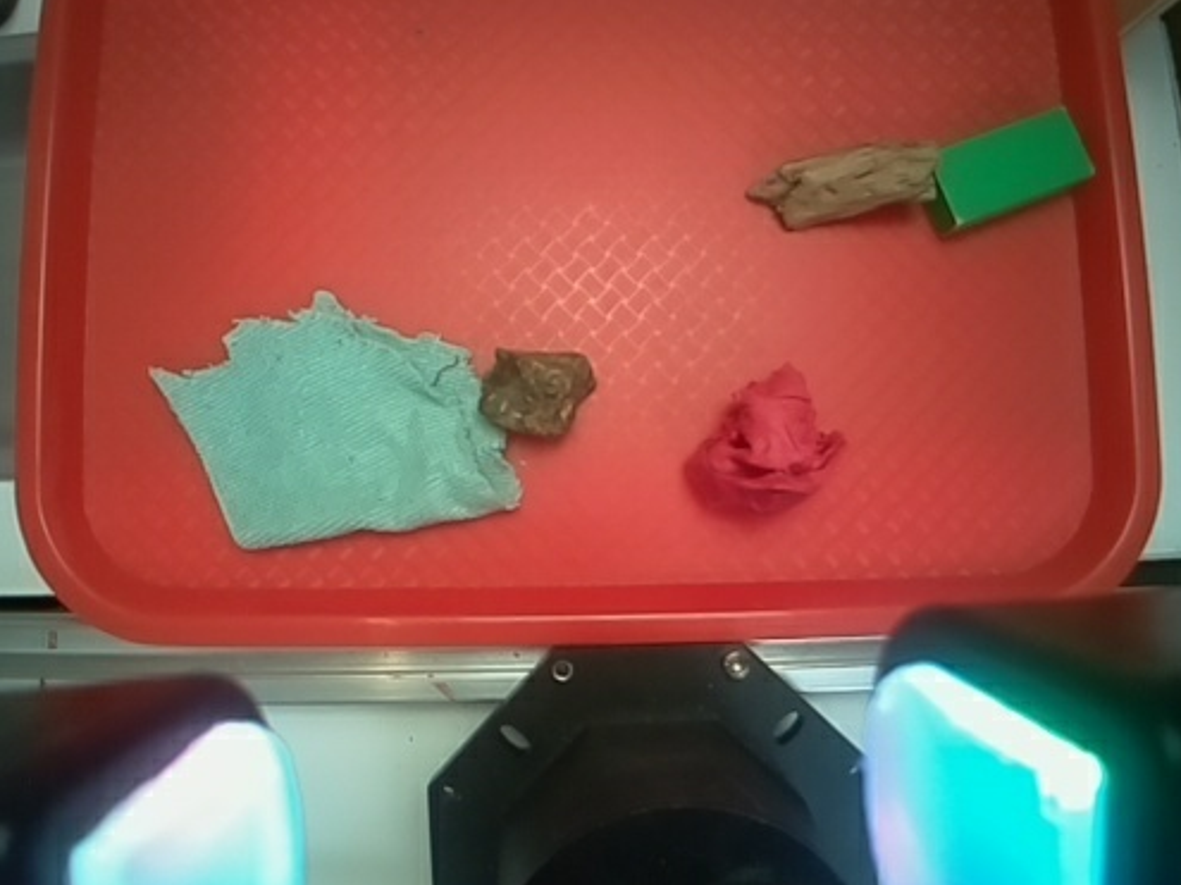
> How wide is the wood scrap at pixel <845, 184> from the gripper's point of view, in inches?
1.0 inches.
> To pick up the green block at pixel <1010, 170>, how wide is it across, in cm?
3.0 centimetres.
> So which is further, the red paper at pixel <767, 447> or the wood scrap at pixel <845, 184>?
The wood scrap.
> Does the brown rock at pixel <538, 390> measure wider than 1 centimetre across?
Yep.
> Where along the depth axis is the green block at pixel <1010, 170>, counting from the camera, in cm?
28.2 centimetres.
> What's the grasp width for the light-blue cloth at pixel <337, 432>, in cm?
10.2 centimetres.
